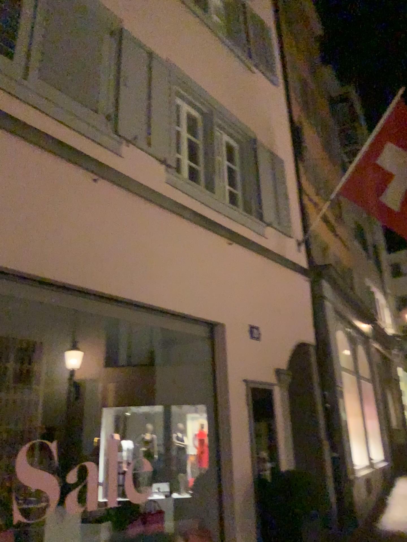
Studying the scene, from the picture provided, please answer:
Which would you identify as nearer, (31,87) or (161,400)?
(31,87)

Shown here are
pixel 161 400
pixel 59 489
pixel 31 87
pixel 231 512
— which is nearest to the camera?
pixel 59 489

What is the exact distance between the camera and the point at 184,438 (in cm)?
453

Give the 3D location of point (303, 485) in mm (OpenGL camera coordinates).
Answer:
(903, -1974, -4074)

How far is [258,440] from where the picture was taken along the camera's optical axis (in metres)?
4.36

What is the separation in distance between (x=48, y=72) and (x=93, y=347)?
2.55 metres

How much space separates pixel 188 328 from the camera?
443 cm

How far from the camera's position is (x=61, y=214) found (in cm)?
336

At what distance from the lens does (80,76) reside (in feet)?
12.8

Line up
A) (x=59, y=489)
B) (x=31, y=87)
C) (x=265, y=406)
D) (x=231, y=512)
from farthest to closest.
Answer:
(x=265, y=406) > (x=231, y=512) > (x=31, y=87) > (x=59, y=489)

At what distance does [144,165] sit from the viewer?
167 inches

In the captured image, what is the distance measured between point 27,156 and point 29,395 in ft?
6.98

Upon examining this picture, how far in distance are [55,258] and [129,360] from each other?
1861 mm

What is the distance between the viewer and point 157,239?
13.5ft

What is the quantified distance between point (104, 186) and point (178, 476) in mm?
2879

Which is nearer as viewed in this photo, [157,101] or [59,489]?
[59,489]

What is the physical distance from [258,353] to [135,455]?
163cm

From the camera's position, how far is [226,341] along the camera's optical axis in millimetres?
4590

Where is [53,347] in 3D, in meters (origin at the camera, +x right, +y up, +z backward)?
(-1.44, -0.79, -4.37)

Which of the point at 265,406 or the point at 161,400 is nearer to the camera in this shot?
the point at 265,406

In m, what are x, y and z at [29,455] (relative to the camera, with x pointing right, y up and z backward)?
(-1.40, -1.54, -3.67)

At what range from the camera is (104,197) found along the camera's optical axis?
12.3ft

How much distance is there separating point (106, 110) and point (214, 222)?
1599 mm
